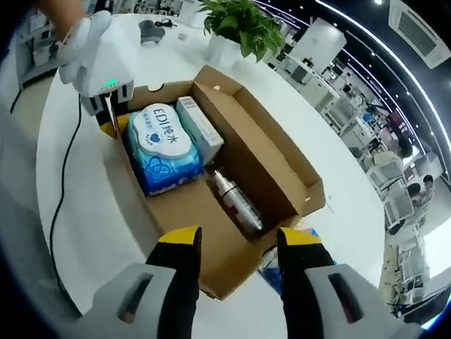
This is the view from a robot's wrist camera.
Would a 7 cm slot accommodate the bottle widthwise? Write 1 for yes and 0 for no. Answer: 1
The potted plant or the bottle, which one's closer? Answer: the bottle
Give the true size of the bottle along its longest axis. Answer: 12.0 cm
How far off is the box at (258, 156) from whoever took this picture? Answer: 23.1 cm
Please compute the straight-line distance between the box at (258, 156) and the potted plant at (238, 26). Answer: 50.3 cm
